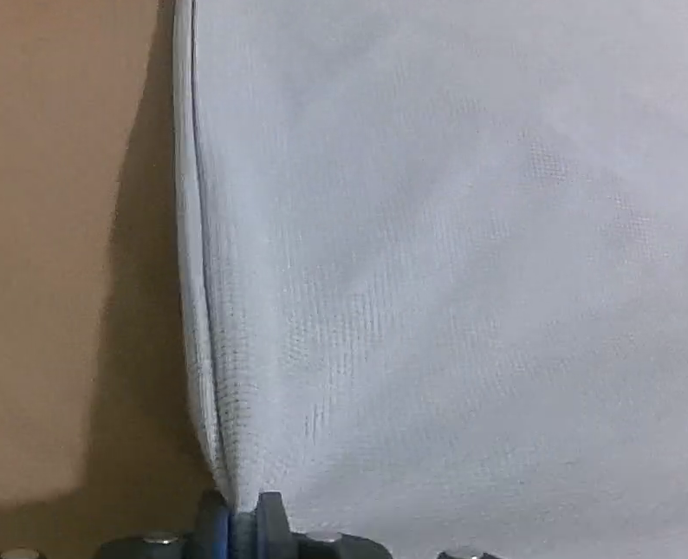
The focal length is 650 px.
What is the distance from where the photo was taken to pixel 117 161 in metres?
0.224

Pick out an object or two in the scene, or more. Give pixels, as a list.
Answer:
- grey garment (487, 186)

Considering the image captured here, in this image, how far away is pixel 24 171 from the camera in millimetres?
213

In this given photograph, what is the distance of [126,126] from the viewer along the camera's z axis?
23.4 centimetres

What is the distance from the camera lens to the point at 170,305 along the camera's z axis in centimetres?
19.8

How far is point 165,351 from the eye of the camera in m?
0.190
